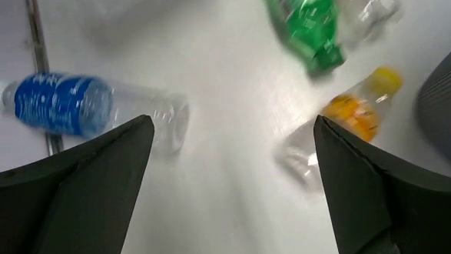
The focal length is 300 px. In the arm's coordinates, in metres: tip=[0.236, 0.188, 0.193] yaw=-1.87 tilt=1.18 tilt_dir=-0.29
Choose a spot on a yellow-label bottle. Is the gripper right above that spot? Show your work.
Yellow-label bottle: pixel (359, 108)
Going straight down, the gripper lands at: (242, 154)
Error right in the image ≈ 0.110 m
Error up in the image ≈ 0.038 m
Image right, in the arm's axes = (cos(yaw), sin(yaw)) = (cos(-1.87), sin(-1.87)) = (-0.295, -0.956)
Image up, in the arm's axes = (-sin(yaw), cos(yaw)) = (0.956, -0.295)
Move = error right × image right + error up × image up = 0.110 × (-0.295, -0.956) + 0.038 × (0.956, -0.295) = (0.004, -0.116) m
New position = tip + move = (0.236, 0.188) + (0.004, -0.116) = (0.240, 0.072) m
Length of the move = √(0.004² + (-0.116)²) = 0.116 m
Lined up (within 0.02 m)? 0.116 ≥ 0.02, so no
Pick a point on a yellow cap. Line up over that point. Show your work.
Yellow cap: pixel (386, 81)
Going straight down, the gripper lands at: (242, 154)
Error right in the image ≈ 0.150 m
Error up in the image ≈ 0.073 m
Image right, in the arm's axes = (cos(yaw), sin(yaw)) = (cos(-1.87), sin(-1.87)) = (-0.295, -0.956)
Image up, in the arm's axes = (-sin(yaw), cos(yaw)) = (0.956, -0.295)
Move = error right × image right + error up × image up = 0.150 × (-0.295, -0.956) + 0.073 × (0.956, -0.295) = (0.026, -0.165) m
New position = tip + move = (0.236, 0.188) + (0.026, -0.165) = (0.262, 0.023) m
Length of the move = √(0.026² + (-0.165)²) = 0.167 m
Lined up already (within 0.02 m)? 0.167 ≥ 0.02, so no
